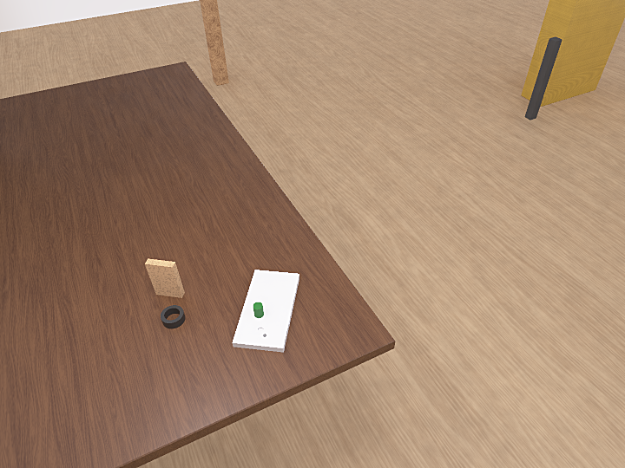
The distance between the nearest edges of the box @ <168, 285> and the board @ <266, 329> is 0.143 m.
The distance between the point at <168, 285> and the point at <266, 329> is 0.238 m.
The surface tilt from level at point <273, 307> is 0°.
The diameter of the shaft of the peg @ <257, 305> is 0.020 m.
